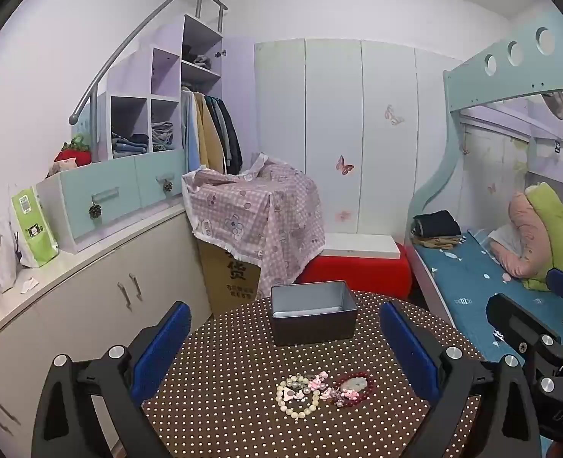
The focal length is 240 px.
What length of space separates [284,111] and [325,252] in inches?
39.84

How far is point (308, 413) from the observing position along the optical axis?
242 millimetres

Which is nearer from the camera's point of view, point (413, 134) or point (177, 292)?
point (177, 292)

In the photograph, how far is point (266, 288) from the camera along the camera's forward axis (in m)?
0.96

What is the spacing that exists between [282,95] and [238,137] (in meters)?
0.44

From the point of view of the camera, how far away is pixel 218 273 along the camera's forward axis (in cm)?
121.7

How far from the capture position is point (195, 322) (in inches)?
47.07

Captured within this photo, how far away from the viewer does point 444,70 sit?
1095 millimetres

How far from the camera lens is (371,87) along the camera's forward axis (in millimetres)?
1318

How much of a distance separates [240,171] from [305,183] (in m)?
0.51

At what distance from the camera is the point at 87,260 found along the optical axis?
57.6cm

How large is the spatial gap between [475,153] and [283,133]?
4.746 ft

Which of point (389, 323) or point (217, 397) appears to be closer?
point (389, 323)

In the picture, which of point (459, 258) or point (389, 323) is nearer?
point (389, 323)

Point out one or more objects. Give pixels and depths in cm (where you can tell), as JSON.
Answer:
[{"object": "red stool", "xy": [355, 275], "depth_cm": 143.4}, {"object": "white wardrobe", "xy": [336, 134], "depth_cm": 149.8}, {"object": "cream bead bracelet", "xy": [296, 401]}, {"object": "bunk bed", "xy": [488, 283]}, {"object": "pink checked cloth", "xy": [256, 214], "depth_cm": 98.2}, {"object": "open dark metal tin", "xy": [313, 312]}]

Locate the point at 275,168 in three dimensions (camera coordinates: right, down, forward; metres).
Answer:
(-0.039, -0.398, 1.515)

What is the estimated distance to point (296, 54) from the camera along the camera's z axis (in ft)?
4.42

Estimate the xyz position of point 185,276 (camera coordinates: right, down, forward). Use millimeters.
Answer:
(-485, 239, 1111)
